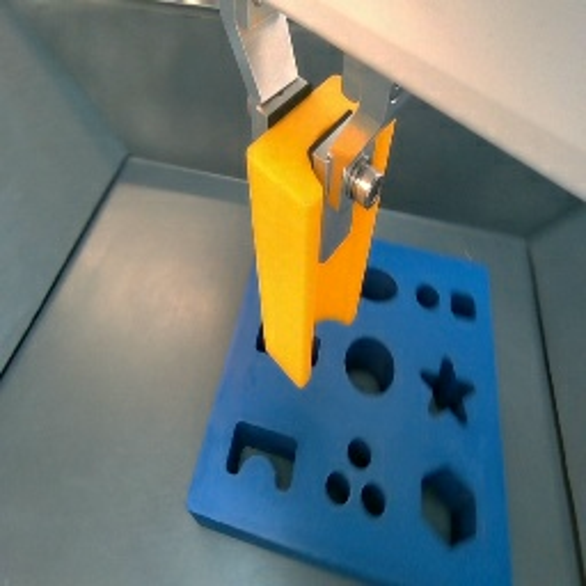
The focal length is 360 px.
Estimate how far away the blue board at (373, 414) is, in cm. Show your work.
Physical size ≈ 23.3 cm
Edges: (211, 414), (497, 414)
Size in pixels = 497 - 211 = 286 px
Depth = focal length · physical size / size in pixels = 360 · 23.3 / 286 = 29.3 cm
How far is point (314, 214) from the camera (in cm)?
11.3
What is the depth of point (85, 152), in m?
0.463
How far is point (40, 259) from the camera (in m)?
0.400
